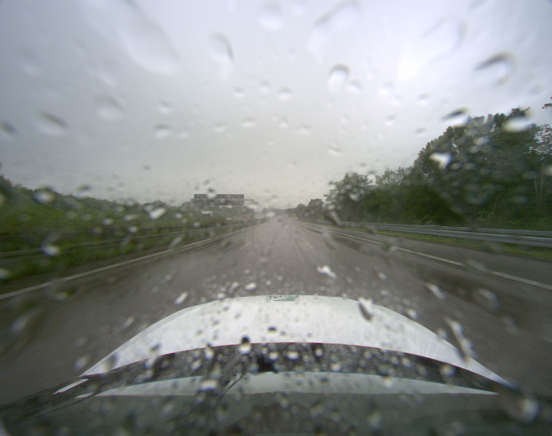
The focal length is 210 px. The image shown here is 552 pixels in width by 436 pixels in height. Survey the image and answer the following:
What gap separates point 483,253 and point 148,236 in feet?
50.1

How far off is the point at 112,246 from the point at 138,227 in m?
2.56

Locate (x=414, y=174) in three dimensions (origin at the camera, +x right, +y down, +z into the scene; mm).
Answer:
(20691, -6437, 31642)

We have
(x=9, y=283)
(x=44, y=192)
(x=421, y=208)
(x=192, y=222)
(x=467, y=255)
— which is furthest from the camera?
(x=44, y=192)

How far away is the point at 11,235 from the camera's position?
5.66m

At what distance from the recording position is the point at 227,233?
844 inches

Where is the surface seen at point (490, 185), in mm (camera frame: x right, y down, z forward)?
(21204, -3130, 20808)

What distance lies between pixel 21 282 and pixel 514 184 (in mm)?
33955

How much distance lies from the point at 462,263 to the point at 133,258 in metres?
12.8

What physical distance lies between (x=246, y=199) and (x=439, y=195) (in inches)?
1970

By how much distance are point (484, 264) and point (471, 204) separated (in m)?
27.1

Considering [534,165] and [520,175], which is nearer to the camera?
[534,165]

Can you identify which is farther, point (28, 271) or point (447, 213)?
point (447, 213)

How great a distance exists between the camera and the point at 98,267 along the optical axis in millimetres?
7752

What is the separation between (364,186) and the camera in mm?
55332

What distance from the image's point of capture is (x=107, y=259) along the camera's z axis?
25.8ft

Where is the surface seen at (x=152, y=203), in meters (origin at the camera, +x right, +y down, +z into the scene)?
(-45.64, -4.62, 74.09)

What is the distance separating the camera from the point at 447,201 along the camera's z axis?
2636 cm

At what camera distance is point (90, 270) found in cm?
739

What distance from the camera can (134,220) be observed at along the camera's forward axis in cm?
977

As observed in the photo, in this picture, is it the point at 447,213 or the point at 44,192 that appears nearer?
the point at 447,213

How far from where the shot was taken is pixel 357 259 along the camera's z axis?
7.53m

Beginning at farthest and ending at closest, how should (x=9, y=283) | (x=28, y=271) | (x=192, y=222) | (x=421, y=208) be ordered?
(x=421, y=208) > (x=192, y=222) > (x=28, y=271) > (x=9, y=283)
